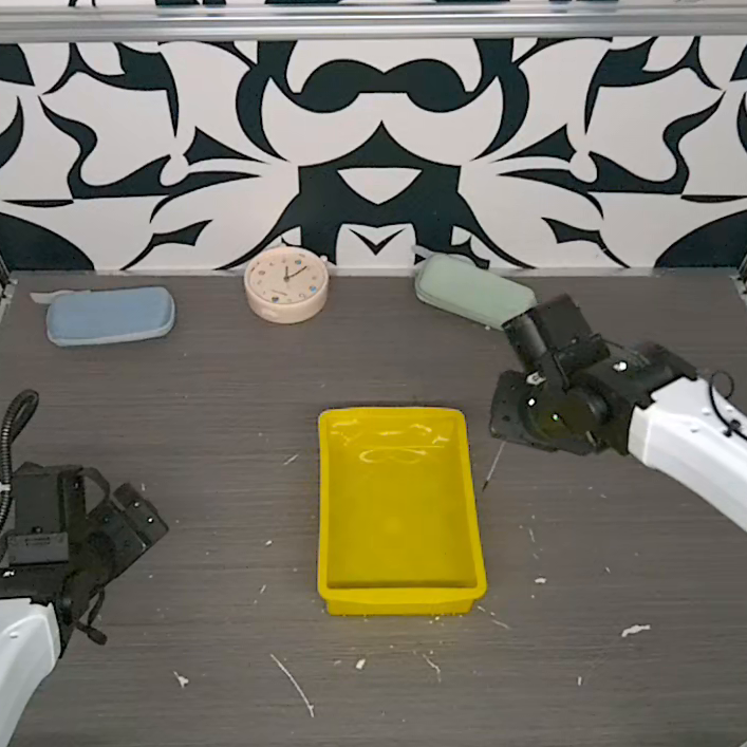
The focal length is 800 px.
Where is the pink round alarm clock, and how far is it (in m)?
(284, 285), 1.184 m
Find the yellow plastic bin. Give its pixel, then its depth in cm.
(400, 533), 95.9 cm
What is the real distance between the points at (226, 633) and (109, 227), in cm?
64.0
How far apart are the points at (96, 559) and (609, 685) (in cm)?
54.7
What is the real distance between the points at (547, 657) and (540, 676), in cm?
2.2
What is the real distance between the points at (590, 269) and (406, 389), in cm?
39.8
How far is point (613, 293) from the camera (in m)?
1.24
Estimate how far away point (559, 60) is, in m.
1.02
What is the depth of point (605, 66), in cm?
101.5
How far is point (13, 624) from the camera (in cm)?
57.0
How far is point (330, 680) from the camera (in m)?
0.86
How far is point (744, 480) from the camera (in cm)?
52.2
